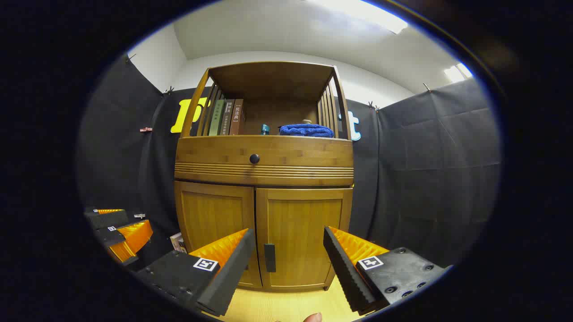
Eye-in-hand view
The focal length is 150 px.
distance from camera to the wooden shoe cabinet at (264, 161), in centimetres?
36.0 cm.
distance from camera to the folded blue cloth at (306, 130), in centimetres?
45.0 cm.
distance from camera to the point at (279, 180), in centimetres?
35.4 cm.
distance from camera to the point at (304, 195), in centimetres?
35.2 cm.
